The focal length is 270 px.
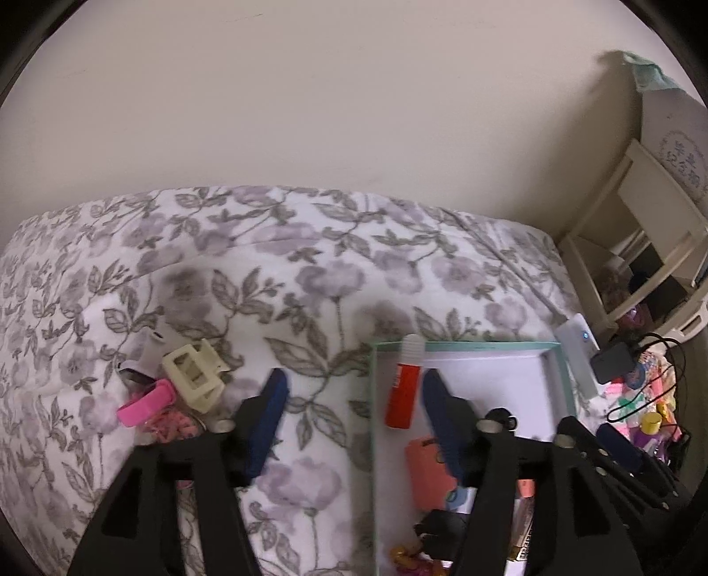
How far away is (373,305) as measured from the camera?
0.876 feet

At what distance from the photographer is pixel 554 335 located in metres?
0.29

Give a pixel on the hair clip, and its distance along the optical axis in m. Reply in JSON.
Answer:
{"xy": [194, 374], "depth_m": 0.183}

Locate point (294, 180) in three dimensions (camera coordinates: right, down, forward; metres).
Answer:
(-0.082, -0.174, 0.348)

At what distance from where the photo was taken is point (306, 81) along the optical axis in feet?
0.78

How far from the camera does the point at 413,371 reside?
19.8cm

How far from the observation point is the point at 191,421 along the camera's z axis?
6.39 inches

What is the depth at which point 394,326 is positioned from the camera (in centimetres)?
25.9

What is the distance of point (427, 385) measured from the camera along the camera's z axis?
0.351 ft

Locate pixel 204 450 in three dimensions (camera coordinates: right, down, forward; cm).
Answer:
(-4.4, 4.3, 6.3)

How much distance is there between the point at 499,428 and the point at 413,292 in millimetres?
217

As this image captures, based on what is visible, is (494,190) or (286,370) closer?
(286,370)

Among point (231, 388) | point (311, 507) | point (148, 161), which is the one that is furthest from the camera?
point (148, 161)

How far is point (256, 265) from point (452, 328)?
0.699 ft

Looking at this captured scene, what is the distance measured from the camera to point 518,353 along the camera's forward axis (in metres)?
0.25

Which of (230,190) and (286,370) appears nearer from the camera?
(286,370)

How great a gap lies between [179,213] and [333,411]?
1.029 ft

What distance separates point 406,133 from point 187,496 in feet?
1.49
